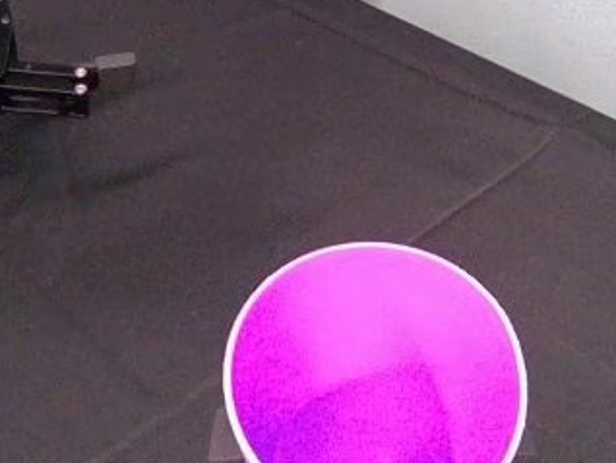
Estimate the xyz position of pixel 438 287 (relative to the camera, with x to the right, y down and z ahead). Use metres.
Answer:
(0.029, 0.012, 0.170)

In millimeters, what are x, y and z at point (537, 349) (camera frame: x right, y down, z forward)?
(108, 56, 362)

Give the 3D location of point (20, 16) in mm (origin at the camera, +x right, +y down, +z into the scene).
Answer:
(-236, -177, 618)

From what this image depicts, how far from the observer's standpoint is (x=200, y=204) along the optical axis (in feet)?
1.45

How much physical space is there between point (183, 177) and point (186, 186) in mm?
11

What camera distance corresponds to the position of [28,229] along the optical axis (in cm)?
42.6

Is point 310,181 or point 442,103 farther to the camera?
point 442,103

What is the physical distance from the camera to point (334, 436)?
200 mm

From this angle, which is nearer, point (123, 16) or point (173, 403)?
point (173, 403)

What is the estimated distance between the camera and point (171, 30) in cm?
60.0

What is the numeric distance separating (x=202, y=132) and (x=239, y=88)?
0.191ft

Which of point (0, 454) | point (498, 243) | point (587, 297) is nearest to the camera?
point (0, 454)

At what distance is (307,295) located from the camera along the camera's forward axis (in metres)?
0.17

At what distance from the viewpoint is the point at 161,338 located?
0.37 meters

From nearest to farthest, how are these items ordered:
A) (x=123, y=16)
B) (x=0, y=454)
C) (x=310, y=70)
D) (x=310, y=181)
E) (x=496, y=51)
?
(x=0, y=454) < (x=310, y=181) < (x=310, y=70) < (x=123, y=16) < (x=496, y=51)

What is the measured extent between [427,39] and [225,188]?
22.9 cm

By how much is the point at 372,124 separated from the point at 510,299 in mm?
167

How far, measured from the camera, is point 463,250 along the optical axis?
1.349ft

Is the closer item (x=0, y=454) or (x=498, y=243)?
(x=0, y=454)

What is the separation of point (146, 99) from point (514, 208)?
0.26m

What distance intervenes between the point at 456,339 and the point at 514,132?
0.34 metres

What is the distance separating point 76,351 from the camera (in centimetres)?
36.3

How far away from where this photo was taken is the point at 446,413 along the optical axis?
184 millimetres
